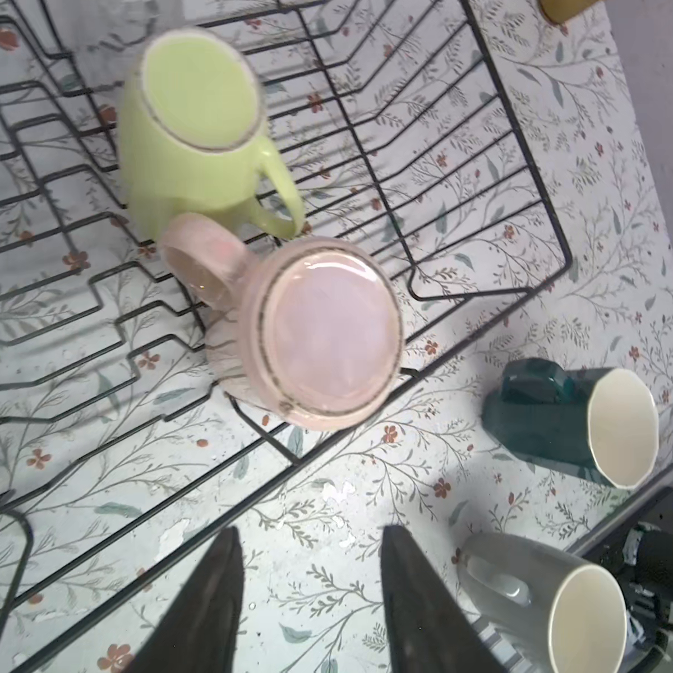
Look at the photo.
[request] If a banner gradually covered the image from the top down, which of the yellow-green mug at [197, 150] or the pink mug at [305, 337] would be hidden first?
[reply] the yellow-green mug
[request] Would the claim 'the pink mug at [305, 337] sits to the left of the yellow-green mug at [197, 150] from the camera's view' be accurate?
[reply] no
[request] If the yellow-green mug at [197, 150] slid straight toward the gripper, which way would it move across this image, left or right?
[reply] right
